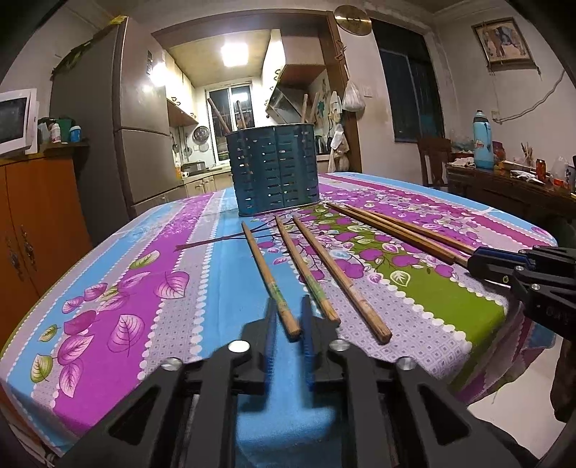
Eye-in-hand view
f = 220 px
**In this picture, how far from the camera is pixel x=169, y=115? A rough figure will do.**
Depth: 2.1 m.

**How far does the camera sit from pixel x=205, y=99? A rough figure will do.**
Estimated at 2.9 m.

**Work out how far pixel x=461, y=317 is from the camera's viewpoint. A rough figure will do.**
0.1 m or so.

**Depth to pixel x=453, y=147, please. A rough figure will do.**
Around 1.5 m.

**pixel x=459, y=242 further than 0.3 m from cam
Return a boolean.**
false

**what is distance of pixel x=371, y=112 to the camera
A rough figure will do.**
I'd say 1.4 m.

